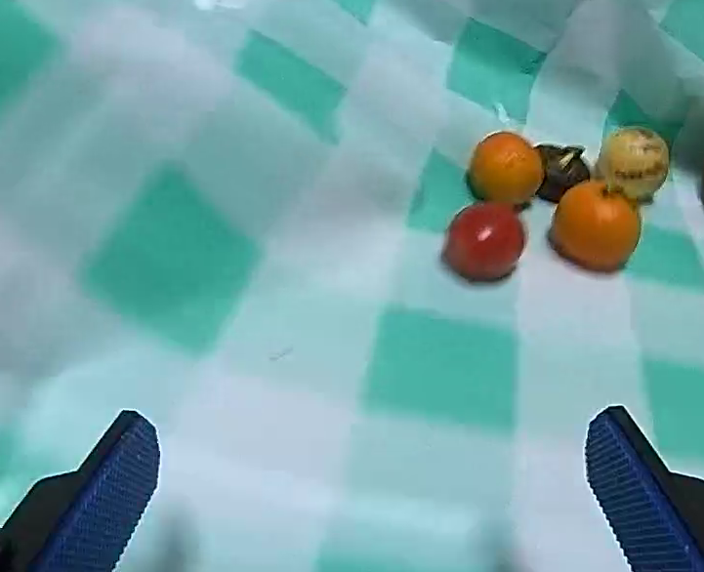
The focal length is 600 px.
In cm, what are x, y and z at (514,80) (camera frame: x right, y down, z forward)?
(10.3, -13.1, 35.8)

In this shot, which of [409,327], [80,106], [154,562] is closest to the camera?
[154,562]

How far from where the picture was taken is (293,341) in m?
0.23

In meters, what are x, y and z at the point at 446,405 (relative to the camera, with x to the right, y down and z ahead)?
(0.034, 0.043, 0.213)

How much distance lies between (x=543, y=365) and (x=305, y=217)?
0.12 m

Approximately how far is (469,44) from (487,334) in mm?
204

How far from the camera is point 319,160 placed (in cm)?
26.1

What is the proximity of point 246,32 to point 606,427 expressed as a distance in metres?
0.24

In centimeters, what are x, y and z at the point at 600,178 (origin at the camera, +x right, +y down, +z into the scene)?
(15.6, -6.7, 35.2)

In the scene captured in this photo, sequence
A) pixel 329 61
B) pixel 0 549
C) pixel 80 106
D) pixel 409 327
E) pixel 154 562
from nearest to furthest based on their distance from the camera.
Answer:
pixel 0 549, pixel 154 562, pixel 80 106, pixel 409 327, pixel 329 61

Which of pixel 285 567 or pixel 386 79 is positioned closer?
pixel 285 567

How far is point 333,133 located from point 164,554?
193mm

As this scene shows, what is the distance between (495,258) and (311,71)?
0.13 m

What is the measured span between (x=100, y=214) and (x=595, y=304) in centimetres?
21.5

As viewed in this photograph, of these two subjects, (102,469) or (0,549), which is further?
(102,469)

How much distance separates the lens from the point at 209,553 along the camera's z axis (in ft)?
0.53

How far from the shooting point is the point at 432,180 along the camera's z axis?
1.035ft

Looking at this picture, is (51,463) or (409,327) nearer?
(51,463)

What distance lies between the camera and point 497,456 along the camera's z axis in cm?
19.7

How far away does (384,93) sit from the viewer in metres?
0.31

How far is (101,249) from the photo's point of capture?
0.20m

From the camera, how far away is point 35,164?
0.17 meters

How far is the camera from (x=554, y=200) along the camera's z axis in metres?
0.33
